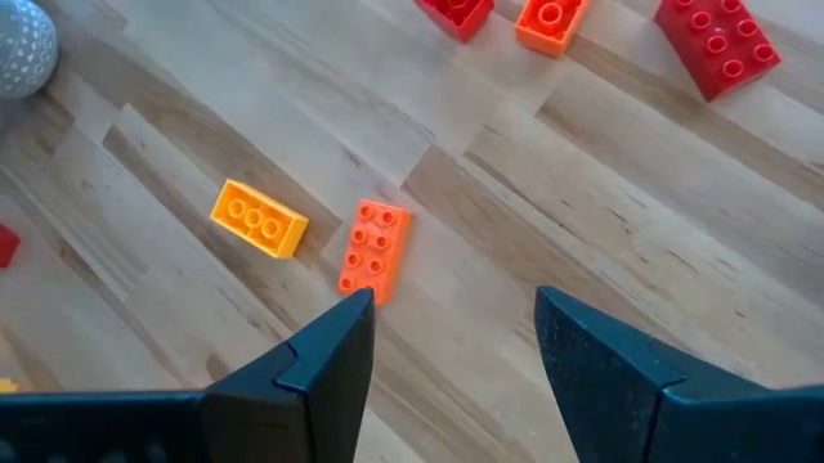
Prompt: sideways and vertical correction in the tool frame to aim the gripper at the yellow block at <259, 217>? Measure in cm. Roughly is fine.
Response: 12 centimetres left / 4 centimetres down

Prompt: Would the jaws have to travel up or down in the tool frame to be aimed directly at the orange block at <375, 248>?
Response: down

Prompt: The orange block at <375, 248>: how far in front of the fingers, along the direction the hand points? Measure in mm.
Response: 157 millimetres

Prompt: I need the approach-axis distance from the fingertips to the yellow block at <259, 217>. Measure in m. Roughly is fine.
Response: 0.18 metres

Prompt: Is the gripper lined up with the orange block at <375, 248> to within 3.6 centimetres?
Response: nope

